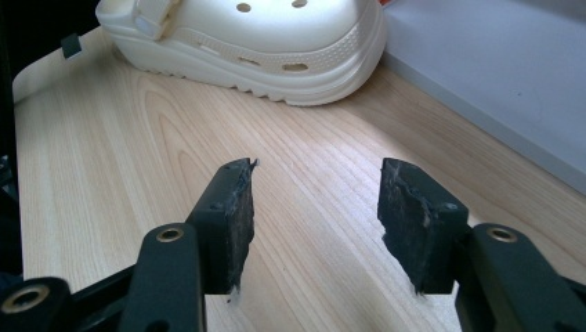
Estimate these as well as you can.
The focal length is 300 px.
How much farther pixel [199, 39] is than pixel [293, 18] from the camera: 4.3 cm.
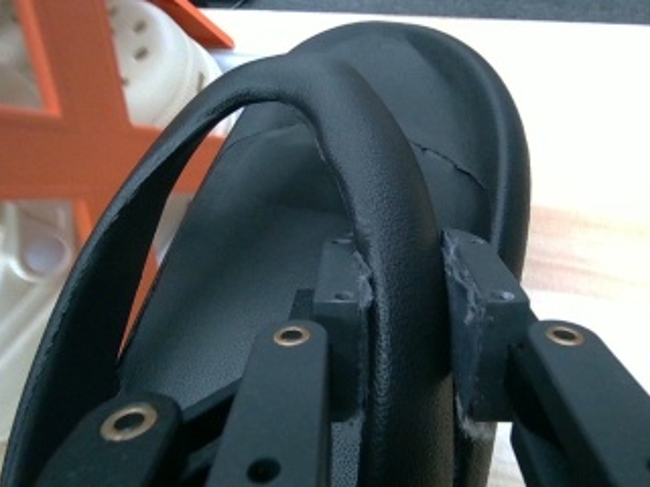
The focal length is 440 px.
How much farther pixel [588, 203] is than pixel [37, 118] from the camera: 5.5 cm.
